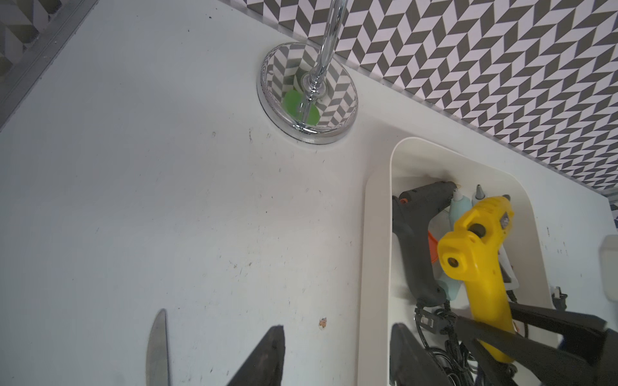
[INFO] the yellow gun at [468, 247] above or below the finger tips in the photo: Above.
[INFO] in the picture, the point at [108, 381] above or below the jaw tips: Below.
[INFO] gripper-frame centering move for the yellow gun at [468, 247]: Right 125 millimetres, down 26 millimetres.
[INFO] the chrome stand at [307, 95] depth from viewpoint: 313 millimetres.
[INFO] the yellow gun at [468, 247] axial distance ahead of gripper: 80 millimetres.
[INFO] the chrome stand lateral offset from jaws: Left 13 millimetres.
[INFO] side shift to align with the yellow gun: Right 125 millimetres.
